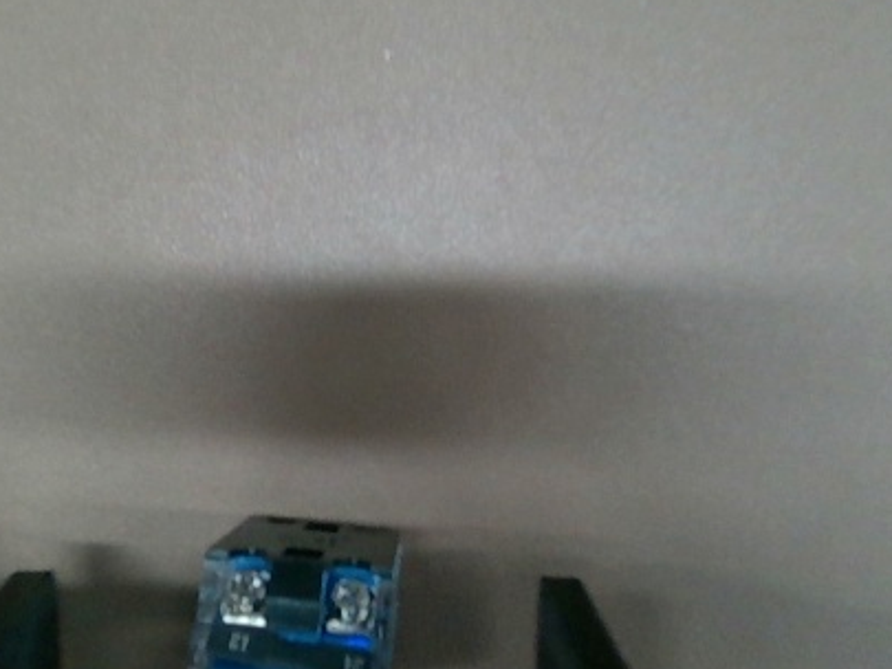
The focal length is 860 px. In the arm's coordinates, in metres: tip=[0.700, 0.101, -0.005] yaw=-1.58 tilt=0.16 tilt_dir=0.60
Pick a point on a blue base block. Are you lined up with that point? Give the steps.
Blue base block: pixel (298, 641)
Where the gripper would land: (306, 601)
Gap right in the image ≈ 0.004 m
Gap up in the image ≈ 0.005 m (measured in the arm's xy plane; from this camera angle, the point appears below the landing spot)
Image right, in the arm's axes = (cos(yaw), sin(yaw)) = (cos(-1.58), sin(-1.58)) = (-0.009, -1.000)
Image up, in the arm's axes = (-sin(yaw), cos(yaw)) = (1.000, -0.009)
Move = gap right × image right + gap up × image up = 0.004 × (-0.009, -1.000) + 0.005 × (1.000, -0.009) = (0.005, -0.004) m
Goal = tip + move = (0.700, 0.101) + (0.005, -0.004) = (0.705, 0.097) m
Length of the move = √(0.005² + (-0.004)²) = 0.006 m
Lined up (within 0.02 m)? 0.006 < 0.02, so yes
